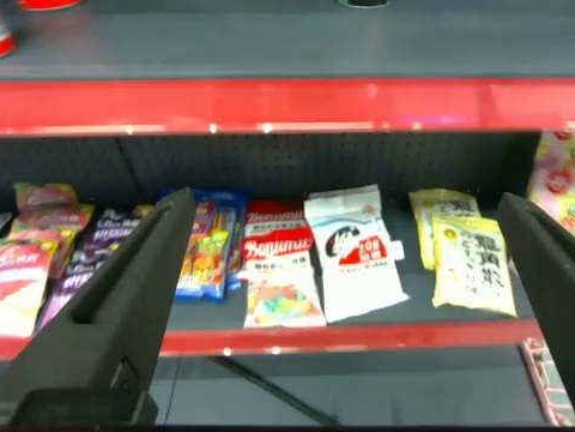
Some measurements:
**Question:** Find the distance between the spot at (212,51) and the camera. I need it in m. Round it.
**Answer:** Around 0.35 meters

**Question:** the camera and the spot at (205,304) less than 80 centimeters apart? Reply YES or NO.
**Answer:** YES

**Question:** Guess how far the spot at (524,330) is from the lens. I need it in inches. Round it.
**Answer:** Around 24 inches

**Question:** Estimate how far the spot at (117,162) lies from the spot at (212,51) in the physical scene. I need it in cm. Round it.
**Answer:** Around 48 centimeters

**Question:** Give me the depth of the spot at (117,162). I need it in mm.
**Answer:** Around 758 millimeters

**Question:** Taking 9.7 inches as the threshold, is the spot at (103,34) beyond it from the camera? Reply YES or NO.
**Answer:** YES

